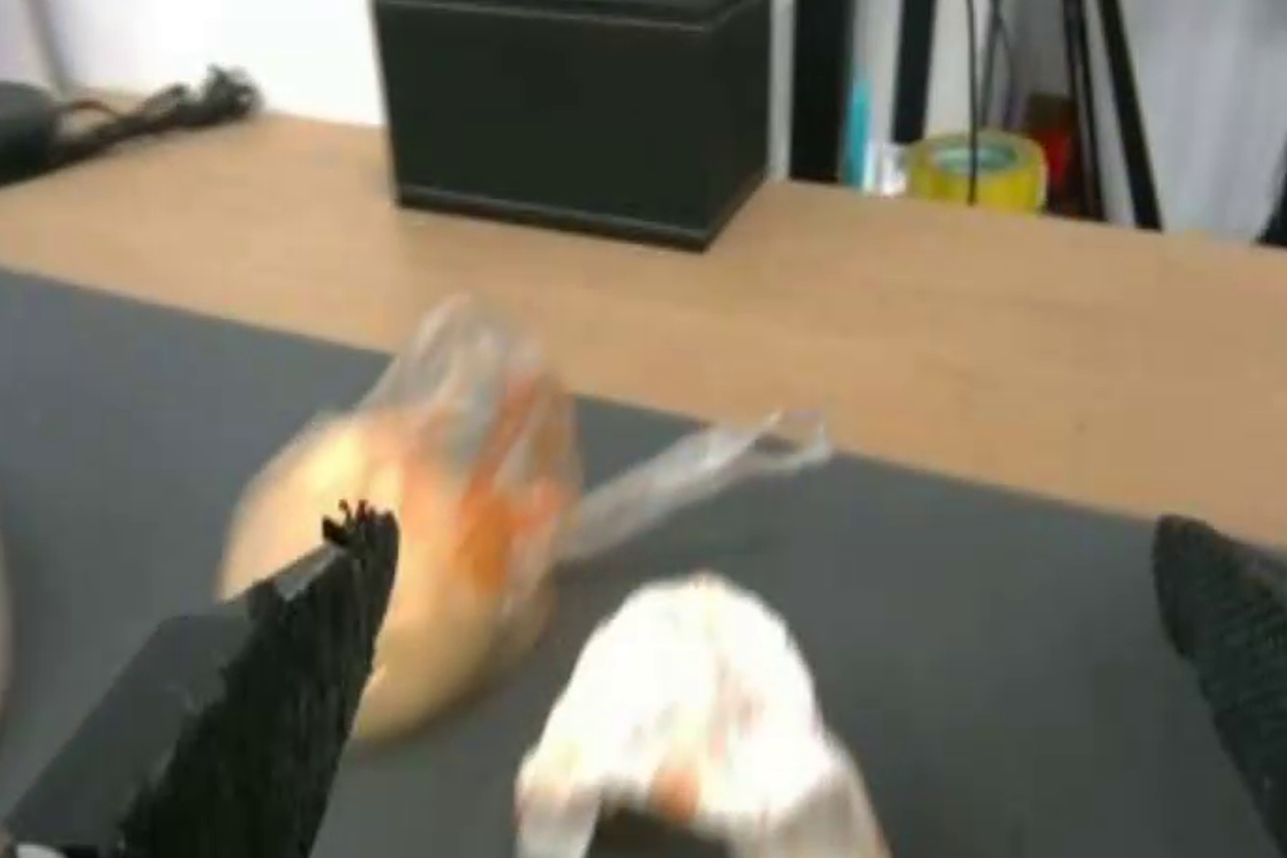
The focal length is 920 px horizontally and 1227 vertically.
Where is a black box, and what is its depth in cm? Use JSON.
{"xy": [577, 96], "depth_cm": 48.1}
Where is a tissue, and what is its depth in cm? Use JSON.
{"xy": [703, 753], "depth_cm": 19.8}
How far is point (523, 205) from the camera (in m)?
0.516
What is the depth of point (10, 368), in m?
0.383
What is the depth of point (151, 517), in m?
0.314
